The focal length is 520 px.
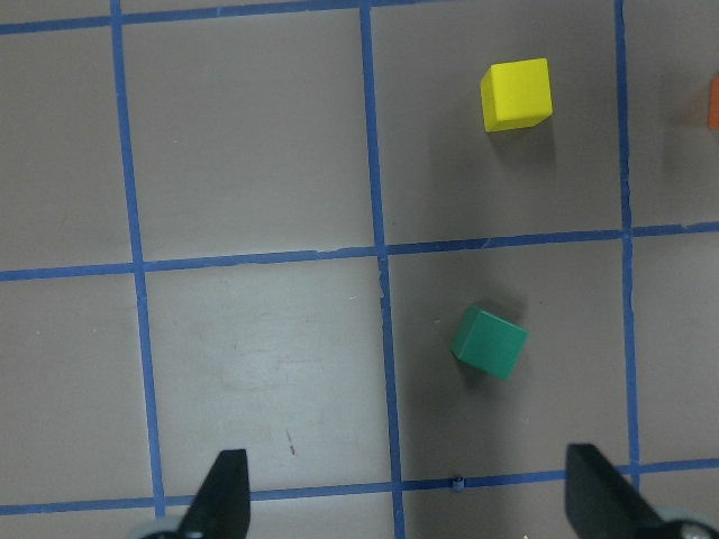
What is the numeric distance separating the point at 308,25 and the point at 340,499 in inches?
18.37

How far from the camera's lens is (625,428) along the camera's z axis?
52.0 cm

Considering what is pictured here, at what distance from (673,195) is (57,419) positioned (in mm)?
647

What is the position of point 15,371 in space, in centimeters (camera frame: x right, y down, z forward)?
(-34.6, 9.9, 51.7)

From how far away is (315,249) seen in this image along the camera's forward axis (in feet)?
1.674

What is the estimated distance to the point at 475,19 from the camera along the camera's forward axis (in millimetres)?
498

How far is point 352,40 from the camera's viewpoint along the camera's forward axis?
0.499 m

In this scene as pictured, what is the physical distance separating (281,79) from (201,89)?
0.077 m

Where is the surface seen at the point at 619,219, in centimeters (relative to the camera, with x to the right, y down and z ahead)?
(25.1, -5.1, 50.8)

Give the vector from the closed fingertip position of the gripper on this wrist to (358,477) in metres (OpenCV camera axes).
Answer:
(-0.016, 0.150, 0.363)

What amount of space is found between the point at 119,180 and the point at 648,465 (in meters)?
0.596

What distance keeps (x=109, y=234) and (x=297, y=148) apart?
0.661 feet

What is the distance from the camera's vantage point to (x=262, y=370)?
517 mm

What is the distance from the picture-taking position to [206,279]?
512 millimetres

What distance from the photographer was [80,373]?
51.7 cm

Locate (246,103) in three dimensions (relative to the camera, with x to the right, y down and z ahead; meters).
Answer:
(-0.112, -0.162, 0.502)

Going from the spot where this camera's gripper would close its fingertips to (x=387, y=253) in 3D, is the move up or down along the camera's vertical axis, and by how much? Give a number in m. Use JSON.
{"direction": "up", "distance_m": 0.075}

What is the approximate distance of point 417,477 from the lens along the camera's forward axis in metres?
0.523

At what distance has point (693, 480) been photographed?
0.523 m

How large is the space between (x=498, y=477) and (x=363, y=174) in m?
0.331

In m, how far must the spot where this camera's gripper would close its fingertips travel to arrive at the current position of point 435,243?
0.364

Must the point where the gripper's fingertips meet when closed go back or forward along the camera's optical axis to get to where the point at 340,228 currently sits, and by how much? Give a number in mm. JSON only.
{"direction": "forward", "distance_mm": 349}
